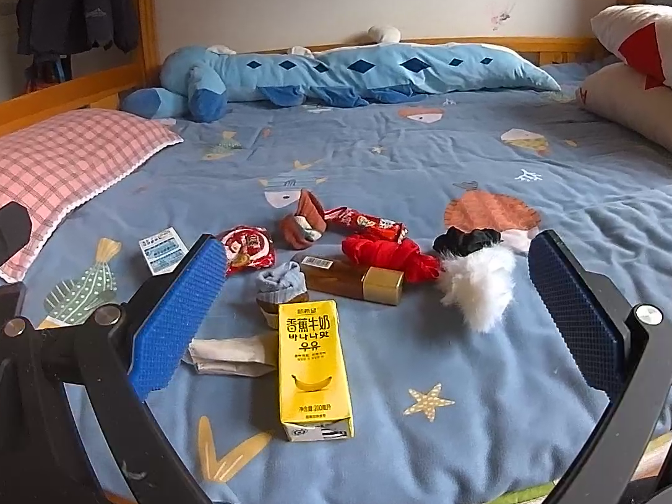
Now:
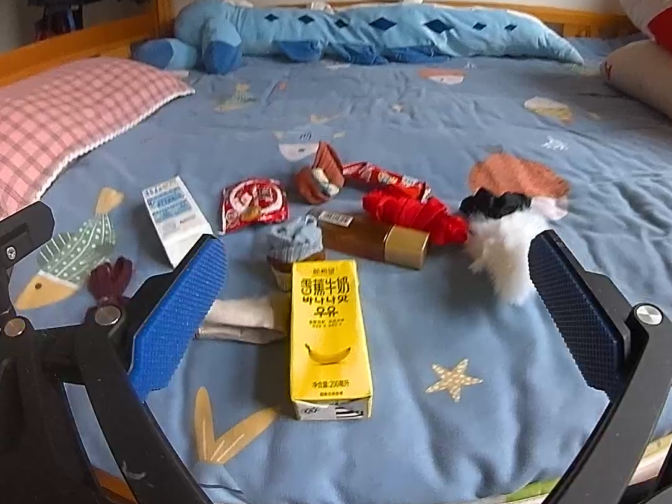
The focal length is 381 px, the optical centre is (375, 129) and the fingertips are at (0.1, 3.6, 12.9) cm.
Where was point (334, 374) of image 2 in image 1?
[317, 399]
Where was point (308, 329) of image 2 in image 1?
[294, 362]
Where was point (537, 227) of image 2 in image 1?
[502, 260]
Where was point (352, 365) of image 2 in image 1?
[333, 391]
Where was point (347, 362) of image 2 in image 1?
[329, 389]
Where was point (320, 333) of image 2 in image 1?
[305, 364]
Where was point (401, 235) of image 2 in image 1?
[378, 275]
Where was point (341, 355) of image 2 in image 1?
[324, 383]
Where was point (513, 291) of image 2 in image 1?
[480, 321]
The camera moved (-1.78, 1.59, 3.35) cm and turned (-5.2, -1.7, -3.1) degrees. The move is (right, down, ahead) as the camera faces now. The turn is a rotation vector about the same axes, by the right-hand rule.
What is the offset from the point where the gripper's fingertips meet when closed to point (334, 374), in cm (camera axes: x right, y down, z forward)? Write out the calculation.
Same point in image 1: (317, 399)
Lens distortion: too large to triangulate
Depth by eye ≈ 19.1 cm
Right of the camera ≈ -2.5 cm
Down from the camera ≈ 14.5 cm
From the fingertips = (right, down, depth) - fingertips = (-2.5, 14.5, 19.1) - (0.1, 3.6, 12.9) = (-2.6, 10.9, 6.2) cm
Would the fingertips close on that exact spot? no
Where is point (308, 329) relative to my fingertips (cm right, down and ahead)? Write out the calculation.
Same point in image 1: (294, 362)
Lens distortion: too large to triangulate
Depth by eye ≈ 21.9 cm
Right of the camera ≈ -4.4 cm
Down from the camera ≈ 12.9 cm
From the fingertips = (right, down, depth) - fingertips = (-4.4, 12.9, 21.9) - (0.1, 3.6, 12.9) = (-4.5, 9.3, 9.0) cm
Would the fingertips close on that exact spot? no
